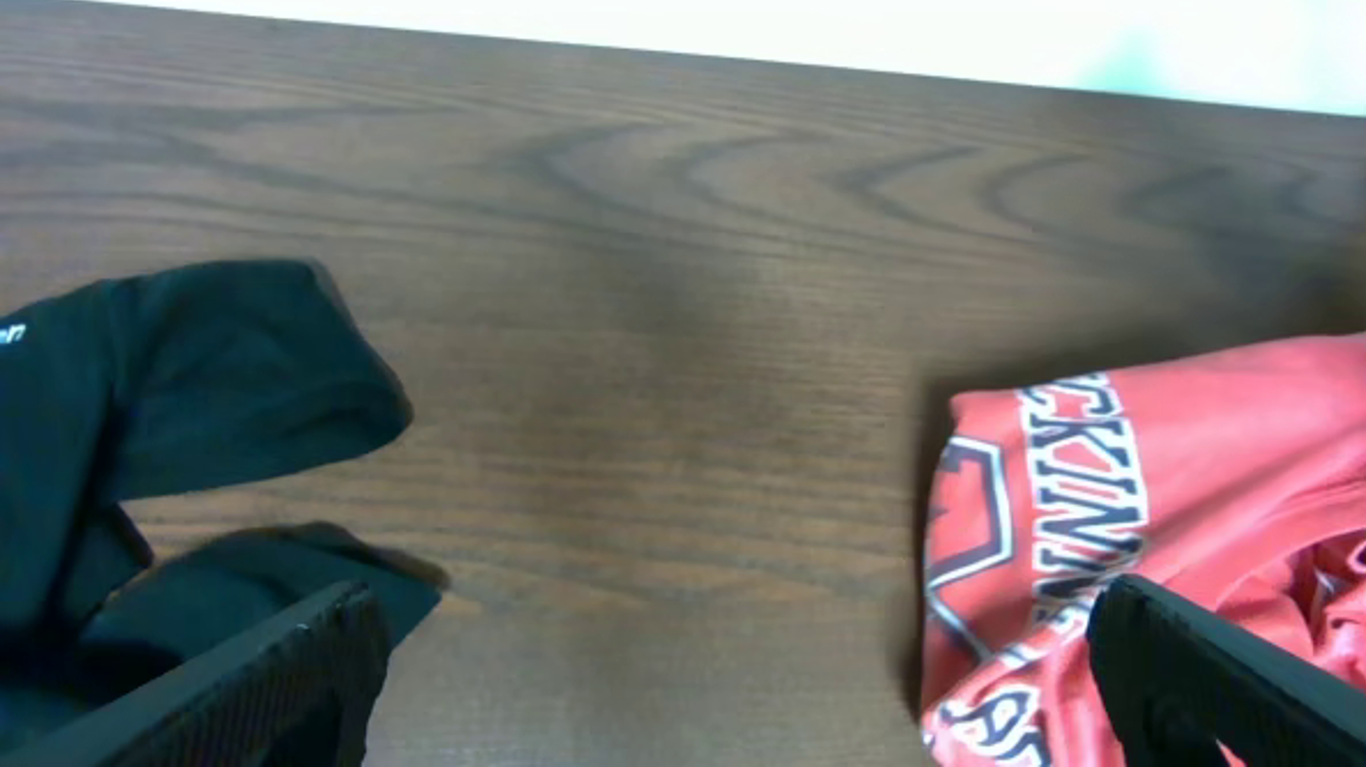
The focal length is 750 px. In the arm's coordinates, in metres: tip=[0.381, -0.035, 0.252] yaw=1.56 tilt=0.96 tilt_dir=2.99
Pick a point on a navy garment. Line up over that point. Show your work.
Navy garment: at (196, 378)
Where the gripper would land: (624, 708)
Gap right in the image ≈ -0.198 m
Gap up in the image ≈ 0.127 m
Image right, in the arm's axes = (cos(yaw), sin(yaw)) = (cos(1.56), sin(1.56)) = (0.011, 1.000)
Image up, in the arm's axes = (-sin(yaw), cos(yaw)) = (-1.000, 0.011)
Move = gap right * image right + gap up * image up = -0.198 * (0.011, 1.000) + 0.127 * (-1.000, 0.011) = (-0.129, -0.197) m
New position = tip + move = (0.381, -0.035) + (-0.129, -0.197) = (0.252, -0.232) m
Length of the move = sqrt((-0.129)^2 + (-0.197)^2) = 0.235 m
Lined up to begin with (within 0.02 m)? 0.235 >= 0.02, so no
